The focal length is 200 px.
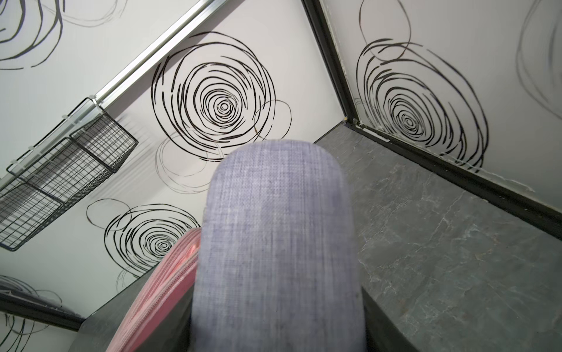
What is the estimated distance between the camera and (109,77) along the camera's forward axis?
451mm

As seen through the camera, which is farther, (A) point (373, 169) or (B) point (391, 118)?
(B) point (391, 118)

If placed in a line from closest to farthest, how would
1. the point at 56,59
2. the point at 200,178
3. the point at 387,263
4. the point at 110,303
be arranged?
the point at 387,263 < the point at 56,59 < the point at 200,178 < the point at 110,303

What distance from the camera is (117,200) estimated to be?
602 millimetres

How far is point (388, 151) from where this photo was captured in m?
0.44

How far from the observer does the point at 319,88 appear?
0.59 meters

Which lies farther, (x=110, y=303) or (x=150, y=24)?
(x=110, y=303)

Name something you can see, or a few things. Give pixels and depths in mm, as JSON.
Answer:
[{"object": "lilac cloth case", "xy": [274, 243], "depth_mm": 66}]

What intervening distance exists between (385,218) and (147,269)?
81.5 cm

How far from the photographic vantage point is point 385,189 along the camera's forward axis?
381 mm

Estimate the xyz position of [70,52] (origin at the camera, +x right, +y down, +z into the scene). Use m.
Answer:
(-0.435, -0.244, 0.419)

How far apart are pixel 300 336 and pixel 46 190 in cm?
73.2

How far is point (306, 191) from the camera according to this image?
73mm

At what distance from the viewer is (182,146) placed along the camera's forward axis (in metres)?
0.57

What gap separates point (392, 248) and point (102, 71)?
67.6 centimetres

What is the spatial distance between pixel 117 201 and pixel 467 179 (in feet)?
2.86

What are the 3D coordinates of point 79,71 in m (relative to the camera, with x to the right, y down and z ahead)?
(-0.433, -0.215, 0.434)

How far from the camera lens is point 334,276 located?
6.5 cm
